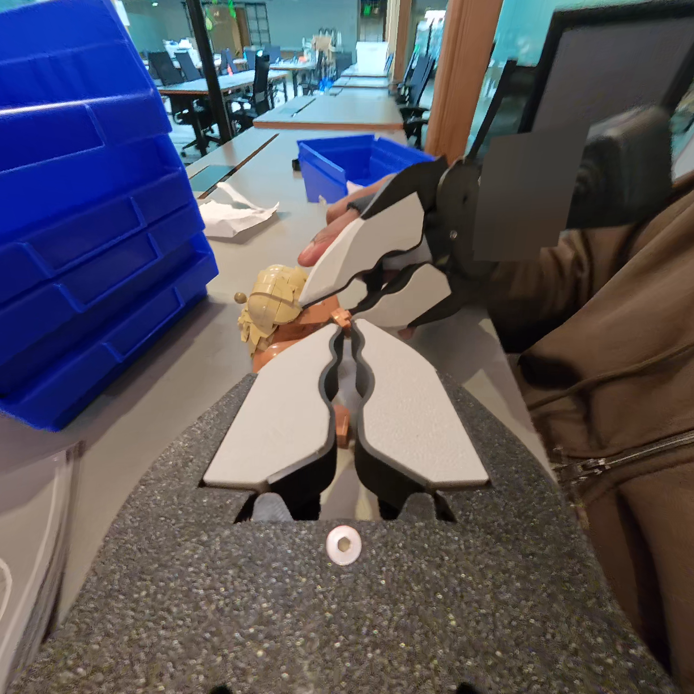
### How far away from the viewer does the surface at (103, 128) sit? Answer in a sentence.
Relative to the camera, the surface at (103, 128) sits at a depth of 18.6 centimetres.

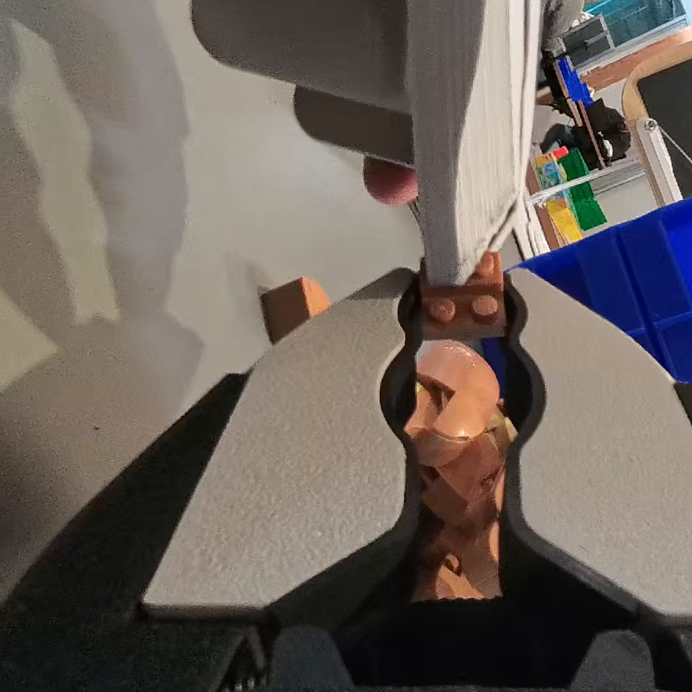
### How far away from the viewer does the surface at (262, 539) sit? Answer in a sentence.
Relative to the camera, the surface at (262, 539) sits at a depth of 7.4 centimetres.

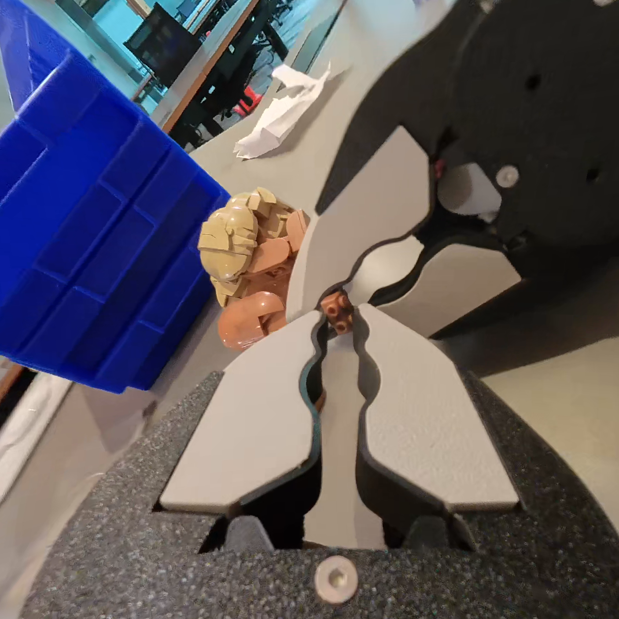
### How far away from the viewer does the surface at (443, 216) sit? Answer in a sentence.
Relative to the camera, the surface at (443, 216) sits at a depth of 14.1 centimetres.

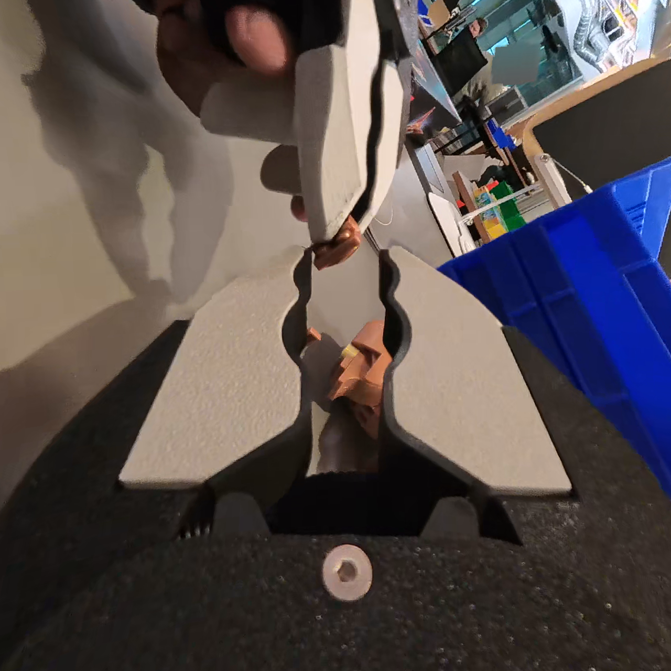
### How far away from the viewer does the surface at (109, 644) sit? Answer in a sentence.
Relative to the camera, the surface at (109, 644) sits at a depth of 4.9 centimetres.

